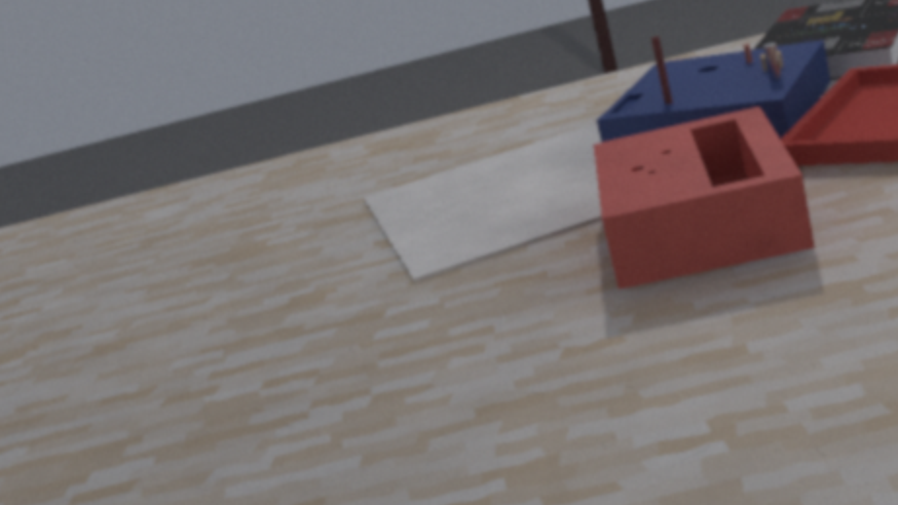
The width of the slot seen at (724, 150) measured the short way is 31mm.
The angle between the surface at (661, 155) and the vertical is 90 degrees.
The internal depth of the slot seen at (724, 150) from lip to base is 38mm.
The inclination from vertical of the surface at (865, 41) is 88 degrees.
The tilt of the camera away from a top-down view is 70 degrees.
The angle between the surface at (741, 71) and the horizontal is 1 degree.
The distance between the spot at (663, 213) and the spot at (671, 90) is 281mm.
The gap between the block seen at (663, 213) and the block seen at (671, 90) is 44mm.
